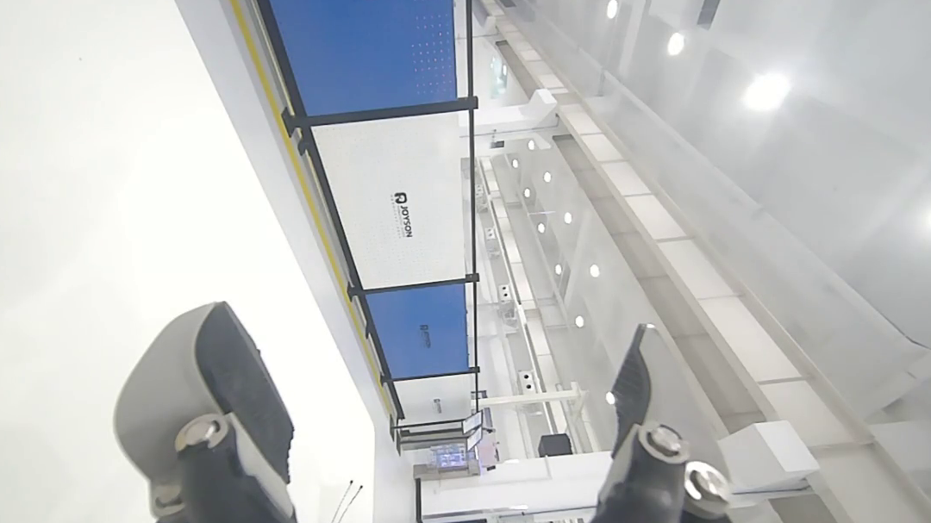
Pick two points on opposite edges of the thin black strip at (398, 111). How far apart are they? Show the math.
Real size ≈ 93.9 cm
Opposite edges: (295, 123), (477, 102)
Size in the image = √((477 - 295)² + (123 - 102)²) = 183 px
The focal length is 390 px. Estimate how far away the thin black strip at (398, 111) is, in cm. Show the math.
Distance from the camera = focal length × real size / size in the image = 390 × 93.9 / 183 = 200.1 cm
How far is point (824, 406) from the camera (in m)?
3.03
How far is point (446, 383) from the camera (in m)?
3.73
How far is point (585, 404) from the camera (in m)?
5.67
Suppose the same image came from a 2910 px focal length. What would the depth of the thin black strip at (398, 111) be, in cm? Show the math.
Distance from the camera = focal length × real size / size in the image = 2910 × 93.9 / 183 = 1493.2 cm
